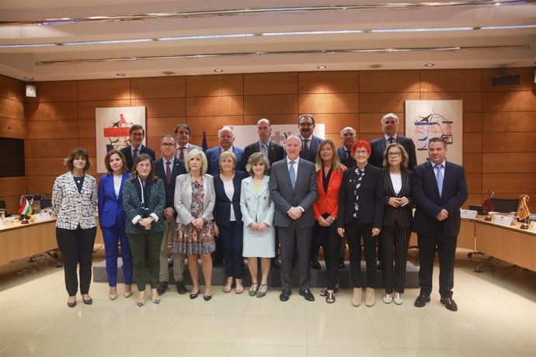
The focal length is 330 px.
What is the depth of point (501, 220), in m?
4.482
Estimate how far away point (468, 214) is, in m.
5.129
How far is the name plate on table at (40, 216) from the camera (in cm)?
497.3
